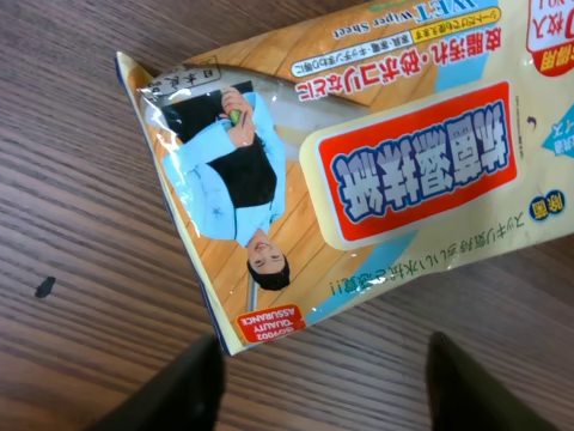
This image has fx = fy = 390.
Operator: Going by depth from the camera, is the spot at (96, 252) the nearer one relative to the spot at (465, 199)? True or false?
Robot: False.
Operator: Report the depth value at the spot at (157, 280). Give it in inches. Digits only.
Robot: 8
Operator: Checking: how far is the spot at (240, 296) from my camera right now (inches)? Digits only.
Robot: 6
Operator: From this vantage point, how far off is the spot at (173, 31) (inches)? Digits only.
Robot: 6
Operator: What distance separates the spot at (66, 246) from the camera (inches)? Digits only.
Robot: 7
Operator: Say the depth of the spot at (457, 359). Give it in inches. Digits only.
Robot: 3
